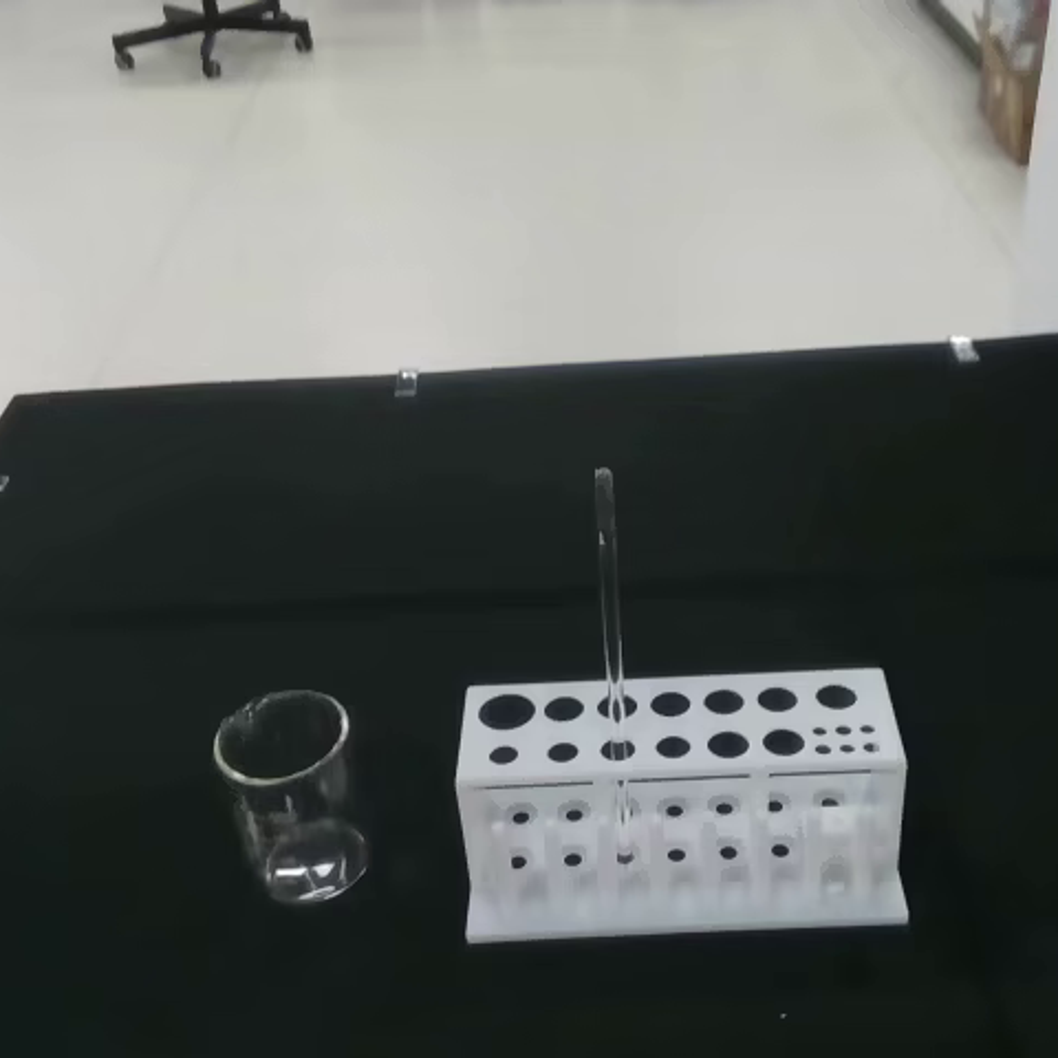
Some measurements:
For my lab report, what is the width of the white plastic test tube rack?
13.2 cm

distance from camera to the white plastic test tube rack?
68.1 cm

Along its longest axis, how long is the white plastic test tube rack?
22.5 cm

